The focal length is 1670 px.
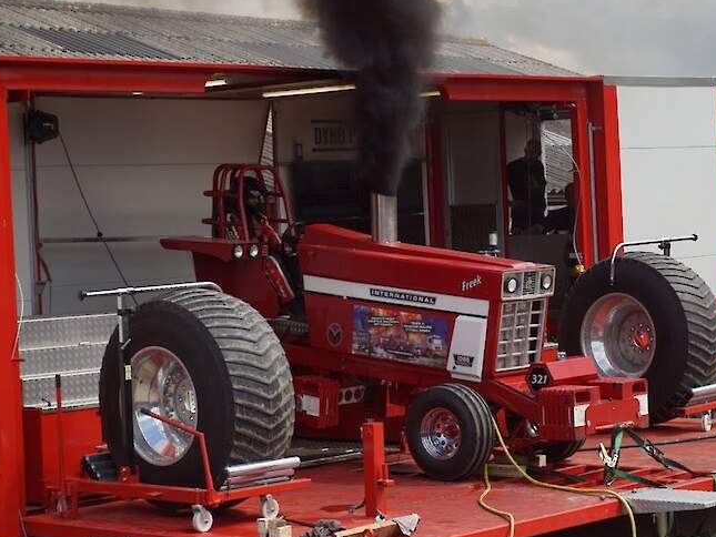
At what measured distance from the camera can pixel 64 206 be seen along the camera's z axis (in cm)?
1200

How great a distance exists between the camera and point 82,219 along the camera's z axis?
1210 cm

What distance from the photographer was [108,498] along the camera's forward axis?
9310mm

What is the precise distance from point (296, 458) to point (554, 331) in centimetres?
491

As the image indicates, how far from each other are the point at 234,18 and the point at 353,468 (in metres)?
5.30

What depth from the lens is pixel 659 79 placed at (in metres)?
12.9

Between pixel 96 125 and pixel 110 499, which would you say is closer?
pixel 110 499

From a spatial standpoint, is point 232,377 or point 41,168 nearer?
point 232,377

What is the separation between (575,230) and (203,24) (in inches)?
135

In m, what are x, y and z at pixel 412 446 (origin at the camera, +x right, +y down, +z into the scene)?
(0.31, 1.03, 9.58)

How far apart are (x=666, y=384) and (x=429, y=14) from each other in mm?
2882

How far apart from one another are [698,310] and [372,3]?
294 centimetres

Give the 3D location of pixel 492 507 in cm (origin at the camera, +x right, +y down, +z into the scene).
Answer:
(69, 123, 856)

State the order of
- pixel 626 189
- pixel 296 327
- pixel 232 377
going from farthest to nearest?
pixel 626 189
pixel 296 327
pixel 232 377

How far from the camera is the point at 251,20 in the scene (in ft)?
47.1

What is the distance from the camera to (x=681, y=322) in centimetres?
1079

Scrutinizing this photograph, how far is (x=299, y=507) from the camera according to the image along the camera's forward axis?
8.83 meters

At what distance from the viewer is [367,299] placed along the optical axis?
10185mm

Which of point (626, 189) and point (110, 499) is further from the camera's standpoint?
point (626, 189)

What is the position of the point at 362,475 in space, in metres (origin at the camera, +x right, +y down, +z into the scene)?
(0.03, 1.24, 10.01)

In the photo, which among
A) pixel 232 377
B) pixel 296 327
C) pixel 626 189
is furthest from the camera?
pixel 626 189

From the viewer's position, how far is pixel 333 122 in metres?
13.8

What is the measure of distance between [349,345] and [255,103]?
348 cm
